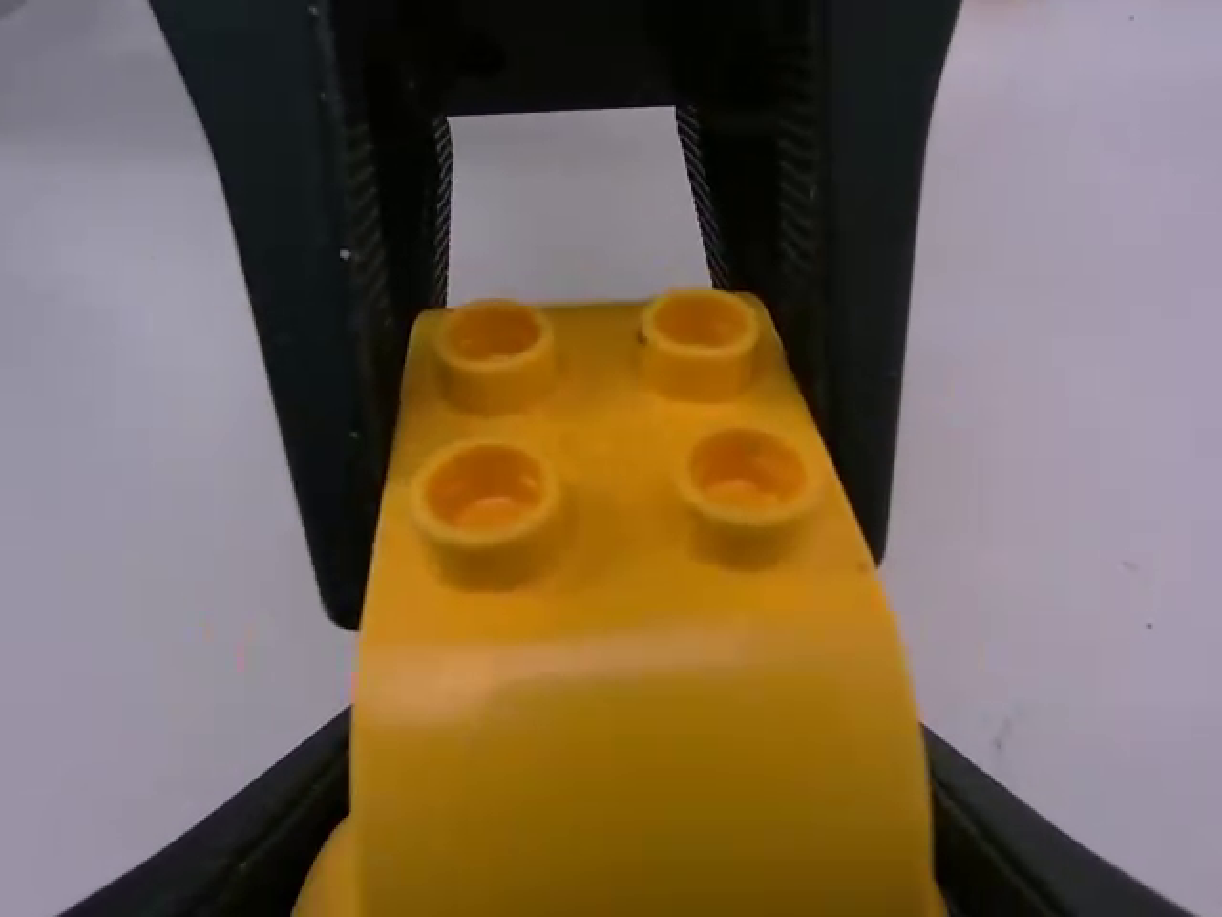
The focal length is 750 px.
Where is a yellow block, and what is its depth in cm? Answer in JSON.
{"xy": [634, 705], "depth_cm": 4.7}
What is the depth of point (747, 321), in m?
0.071
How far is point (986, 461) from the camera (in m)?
0.142
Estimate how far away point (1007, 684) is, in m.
0.111
